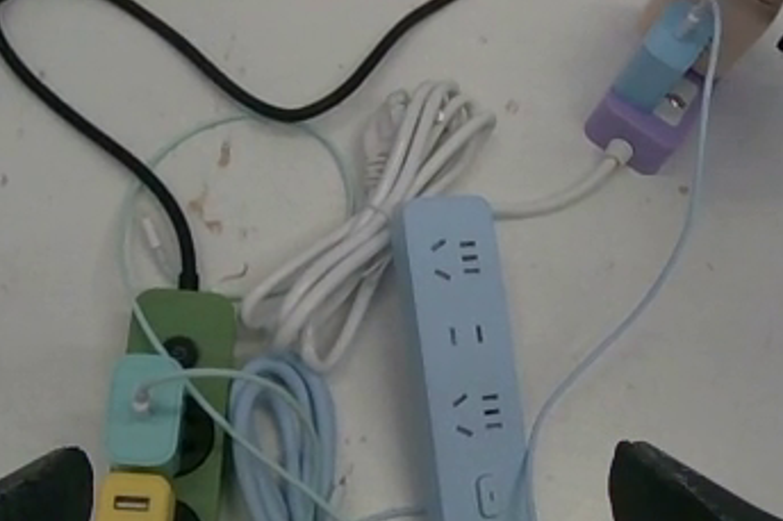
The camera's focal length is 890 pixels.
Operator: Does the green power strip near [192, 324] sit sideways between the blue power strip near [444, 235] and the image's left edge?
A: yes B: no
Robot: A: yes
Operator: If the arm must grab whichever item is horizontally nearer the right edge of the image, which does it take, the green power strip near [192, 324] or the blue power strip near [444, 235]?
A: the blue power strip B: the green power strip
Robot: A: the blue power strip
